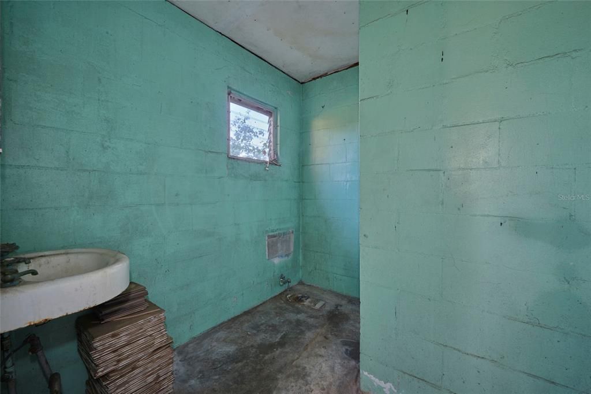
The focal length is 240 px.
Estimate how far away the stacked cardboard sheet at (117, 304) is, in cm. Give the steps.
Opposite edges: (100, 322), (146, 289)
Real span: about 32.1 cm
Apparent span = sqrt((146 - 100)^2 + (322 - 289)^2) = 57 px
Distance = focal length * real span / apparent span = 240 * 32.1 / 57 = 135.2 cm
